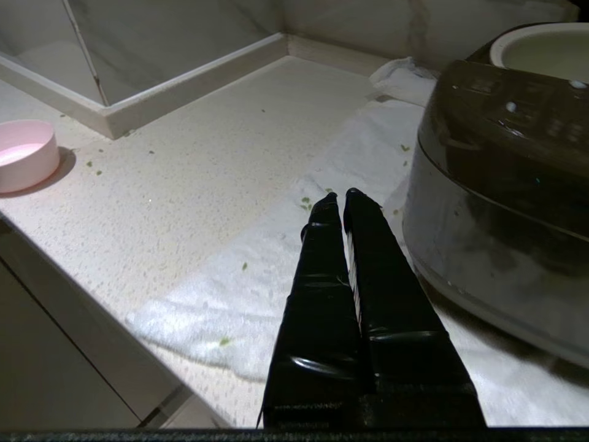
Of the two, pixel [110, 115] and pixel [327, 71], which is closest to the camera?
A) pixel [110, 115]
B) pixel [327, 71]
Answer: A
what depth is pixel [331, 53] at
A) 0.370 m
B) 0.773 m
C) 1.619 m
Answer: B
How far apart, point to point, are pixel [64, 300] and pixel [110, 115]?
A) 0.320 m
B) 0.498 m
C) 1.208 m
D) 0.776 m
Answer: A
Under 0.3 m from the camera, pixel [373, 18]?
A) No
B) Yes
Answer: A
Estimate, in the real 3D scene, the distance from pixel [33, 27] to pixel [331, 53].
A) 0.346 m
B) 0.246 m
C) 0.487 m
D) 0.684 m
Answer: C
